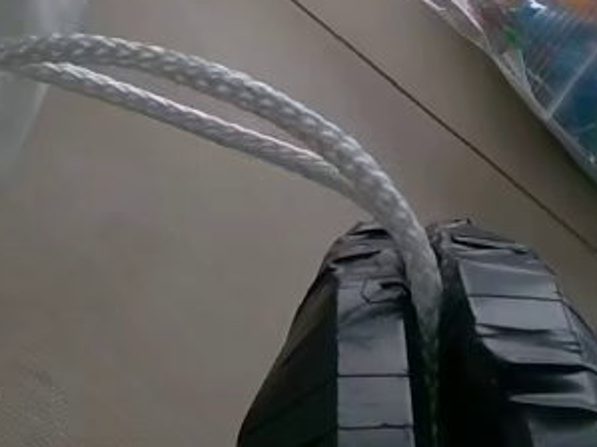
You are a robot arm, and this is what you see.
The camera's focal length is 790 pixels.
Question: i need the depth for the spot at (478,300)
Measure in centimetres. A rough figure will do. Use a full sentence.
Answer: In this image, the depth of the spot at (478,300) is roughly 7 cm.

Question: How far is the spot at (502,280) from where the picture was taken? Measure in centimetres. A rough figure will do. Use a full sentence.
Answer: In camera coordinates, the spot at (502,280) has a depth of 7 cm.

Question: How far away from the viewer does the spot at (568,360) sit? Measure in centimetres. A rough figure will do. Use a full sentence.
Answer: The camera's distance to the spot at (568,360) comes out to 6 cm.

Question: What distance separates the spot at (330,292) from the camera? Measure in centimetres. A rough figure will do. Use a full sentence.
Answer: Seen from the camera, the spot at (330,292) lies at a depth of 7 cm.

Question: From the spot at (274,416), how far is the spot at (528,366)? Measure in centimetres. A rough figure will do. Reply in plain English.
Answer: Straight-line distance, the spot at (274,416) to the spot at (528,366): 2 cm.

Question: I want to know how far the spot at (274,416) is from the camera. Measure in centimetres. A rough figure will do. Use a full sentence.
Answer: Measured from the camera, the spot at (274,416) is 6 cm away.

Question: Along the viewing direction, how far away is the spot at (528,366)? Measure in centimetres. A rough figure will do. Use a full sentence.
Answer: The image puts the spot at (528,366) at a depth of 6 cm.

